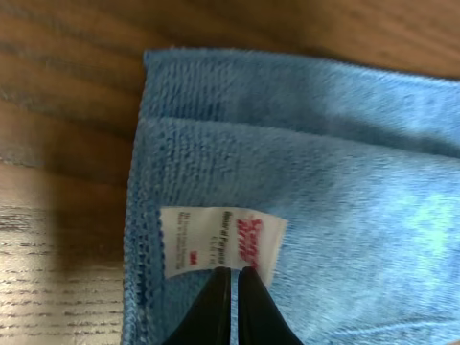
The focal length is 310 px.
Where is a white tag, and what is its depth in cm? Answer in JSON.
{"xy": [216, 236], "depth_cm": 9.5}
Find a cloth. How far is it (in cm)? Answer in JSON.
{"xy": [384, 156], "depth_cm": 11.9}
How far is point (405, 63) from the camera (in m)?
0.13
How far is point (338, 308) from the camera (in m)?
0.12
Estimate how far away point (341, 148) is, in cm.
11.3
